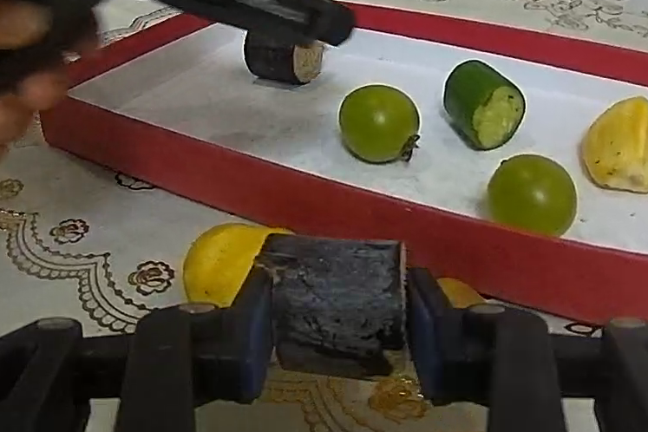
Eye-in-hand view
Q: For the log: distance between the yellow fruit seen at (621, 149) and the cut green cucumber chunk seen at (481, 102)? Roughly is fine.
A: 7 centimeters
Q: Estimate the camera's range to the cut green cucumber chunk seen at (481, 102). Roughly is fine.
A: 29 centimeters
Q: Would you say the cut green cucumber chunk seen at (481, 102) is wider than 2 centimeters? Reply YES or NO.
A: YES
